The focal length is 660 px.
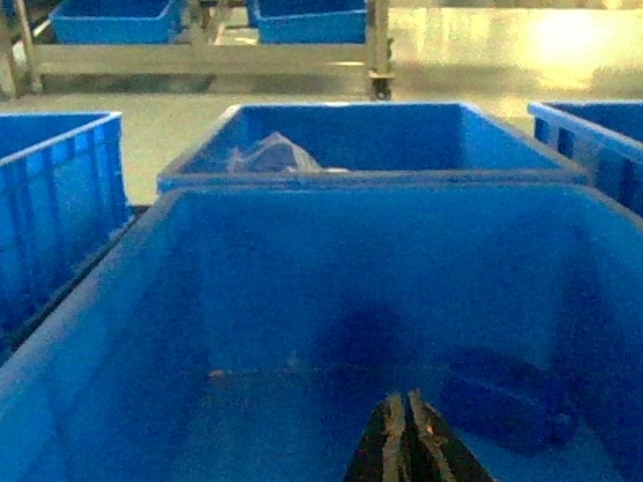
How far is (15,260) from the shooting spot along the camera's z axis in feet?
2.085

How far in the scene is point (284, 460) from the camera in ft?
1.428

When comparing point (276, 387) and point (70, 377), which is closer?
point (70, 377)

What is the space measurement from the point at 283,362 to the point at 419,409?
0.446m

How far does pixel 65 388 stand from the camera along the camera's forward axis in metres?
0.265

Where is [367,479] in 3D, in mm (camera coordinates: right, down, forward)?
(6, 30, 80)

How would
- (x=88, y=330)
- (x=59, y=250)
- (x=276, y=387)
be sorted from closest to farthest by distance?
(x=88, y=330)
(x=276, y=387)
(x=59, y=250)

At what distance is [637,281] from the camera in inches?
15.24

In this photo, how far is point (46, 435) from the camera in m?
0.245

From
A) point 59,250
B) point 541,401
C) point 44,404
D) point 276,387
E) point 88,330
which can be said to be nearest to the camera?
point 44,404

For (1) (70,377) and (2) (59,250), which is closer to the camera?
(1) (70,377)

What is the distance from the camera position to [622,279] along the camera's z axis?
1.333ft

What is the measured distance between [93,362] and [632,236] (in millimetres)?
314

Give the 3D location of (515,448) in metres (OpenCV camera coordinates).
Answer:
(0.129, 0.139, 0.425)

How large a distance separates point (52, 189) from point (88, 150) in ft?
0.408

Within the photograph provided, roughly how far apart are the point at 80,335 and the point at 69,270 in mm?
513

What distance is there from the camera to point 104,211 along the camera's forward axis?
2.905 feet

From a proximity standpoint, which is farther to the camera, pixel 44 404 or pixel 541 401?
pixel 541 401

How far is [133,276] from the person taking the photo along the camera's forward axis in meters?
0.362

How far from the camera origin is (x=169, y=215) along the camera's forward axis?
45.0 centimetres

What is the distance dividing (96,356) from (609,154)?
0.578 m

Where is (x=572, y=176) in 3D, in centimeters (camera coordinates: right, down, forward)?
(19.6, -5.0, 51.0)

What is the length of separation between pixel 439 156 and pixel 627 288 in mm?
583
